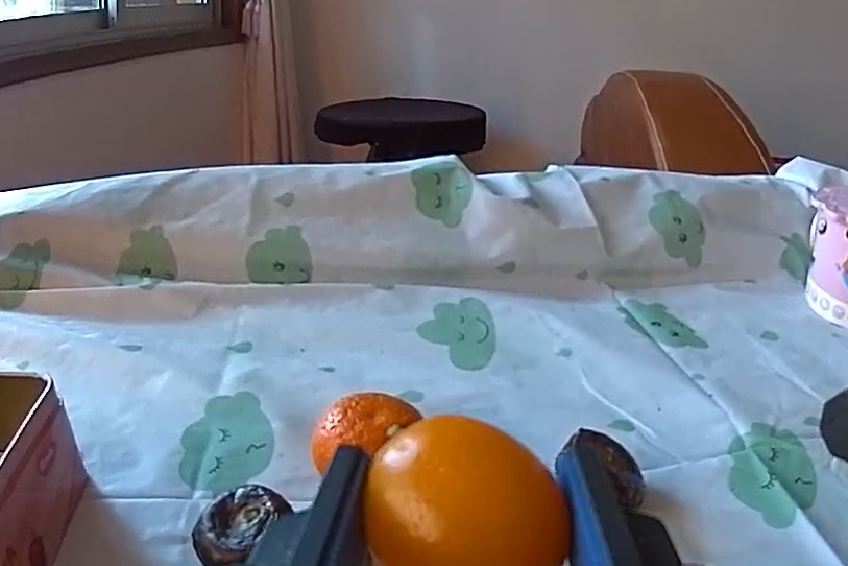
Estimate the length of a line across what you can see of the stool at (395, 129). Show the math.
True size ≈ 57.7 cm
Opposite edges: (314, 129), (485, 129)
Size in pixels = 485 − 314 = 171 px
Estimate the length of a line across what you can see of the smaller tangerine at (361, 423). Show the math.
True size ≈ 4.0 cm
Opposite edges: (311, 442), (412, 405)
Size in pixels = √((412 − 311)² + (442 − 405)²) = 108 px
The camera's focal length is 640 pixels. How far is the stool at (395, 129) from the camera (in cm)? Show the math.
Depth = focal length × true size ÷ size in pixels = 640 × 57.7 ÷ 171 = 216.0 cm
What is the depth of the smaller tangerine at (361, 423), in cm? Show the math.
Depth = focal length × true size ÷ size in pixels = 640 × 4.0 ÷ 108 = 23.7 cm
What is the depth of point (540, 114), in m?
2.472
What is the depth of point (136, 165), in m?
1.664
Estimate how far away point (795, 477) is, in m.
0.248
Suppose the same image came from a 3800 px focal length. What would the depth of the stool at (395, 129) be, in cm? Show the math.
Depth = focal length × true size ÷ size in pixels = 3800 × 57.7 ÷ 171 = 1282.2 cm
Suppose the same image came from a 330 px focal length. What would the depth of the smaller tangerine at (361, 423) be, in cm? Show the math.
Depth = focal length × true size ÷ size in pixels = 330 × 4.0 ÷ 108 = 12.2 cm
